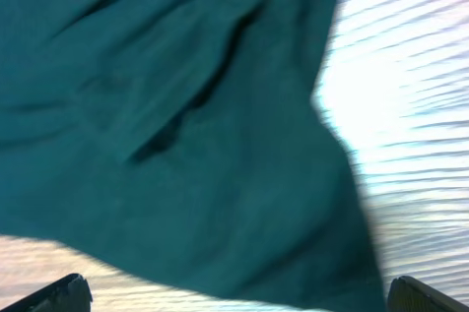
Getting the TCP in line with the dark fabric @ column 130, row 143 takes 7 centimeters left and 0 centimeters up.
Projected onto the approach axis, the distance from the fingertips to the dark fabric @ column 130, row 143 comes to 13 centimeters.
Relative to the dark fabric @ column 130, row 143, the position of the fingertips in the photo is lower.
